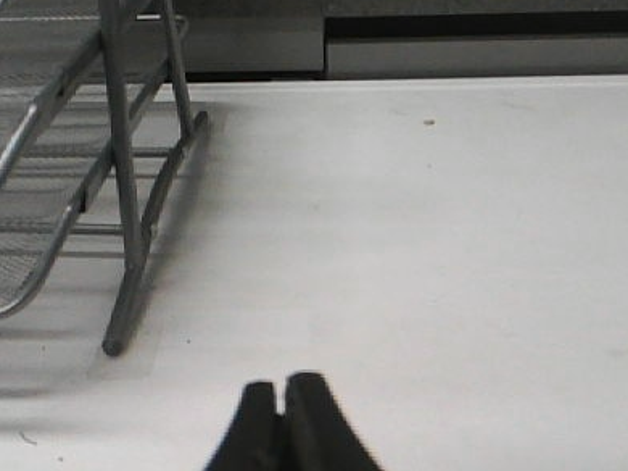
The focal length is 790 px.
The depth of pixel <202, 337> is 39.9 cm.
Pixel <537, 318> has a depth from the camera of 40.8 cm.
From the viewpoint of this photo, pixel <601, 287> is 42.9 cm away.
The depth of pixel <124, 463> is 33.2 cm.
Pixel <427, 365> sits 38.0 cm from the camera.
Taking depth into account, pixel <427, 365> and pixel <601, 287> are 11.5 cm apart.
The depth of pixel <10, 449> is 33.9 cm.
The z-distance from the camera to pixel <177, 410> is 35.7 cm.
